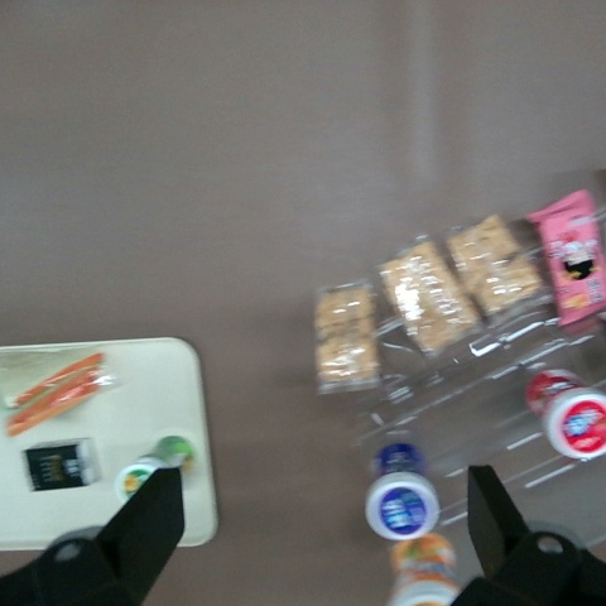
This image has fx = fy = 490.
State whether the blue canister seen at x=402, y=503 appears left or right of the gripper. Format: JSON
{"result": "right"}
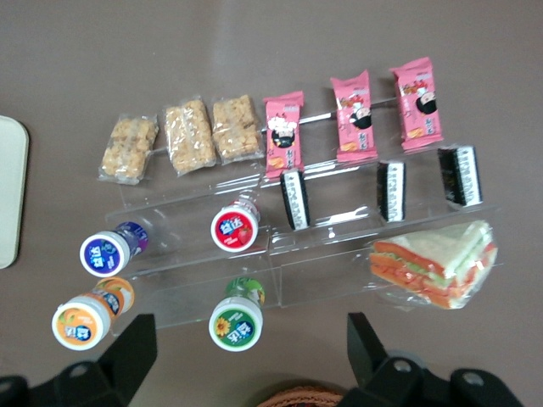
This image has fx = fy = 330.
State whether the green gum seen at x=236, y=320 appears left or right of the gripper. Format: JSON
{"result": "left"}
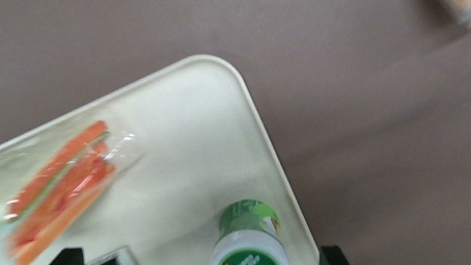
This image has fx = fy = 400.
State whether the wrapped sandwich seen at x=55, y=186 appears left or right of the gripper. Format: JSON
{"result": "left"}
